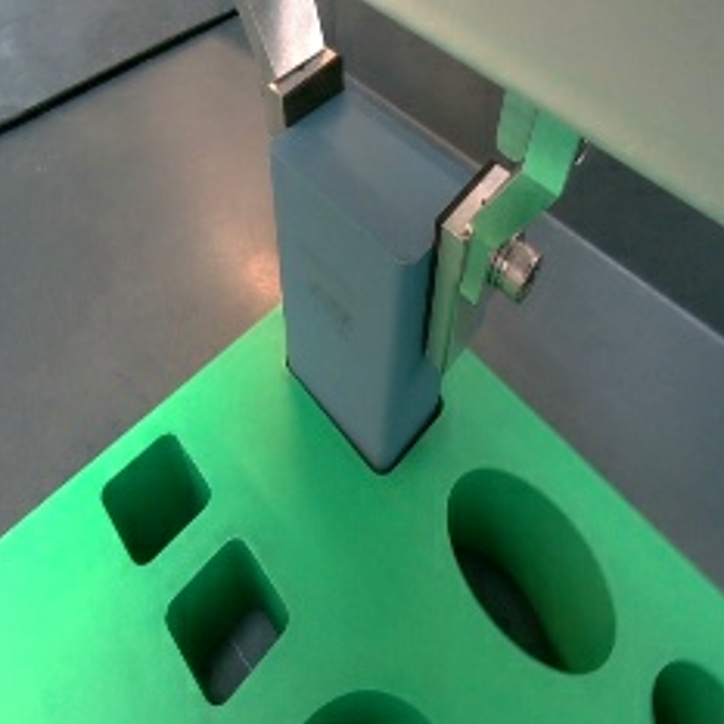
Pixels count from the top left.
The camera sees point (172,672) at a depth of 12.5 cm.
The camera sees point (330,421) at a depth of 16.6 cm.
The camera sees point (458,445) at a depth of 16.5 cm.
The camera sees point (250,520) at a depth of 14.7 cm.
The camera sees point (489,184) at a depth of 11.0 cm.
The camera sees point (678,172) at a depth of 6.6 cm.
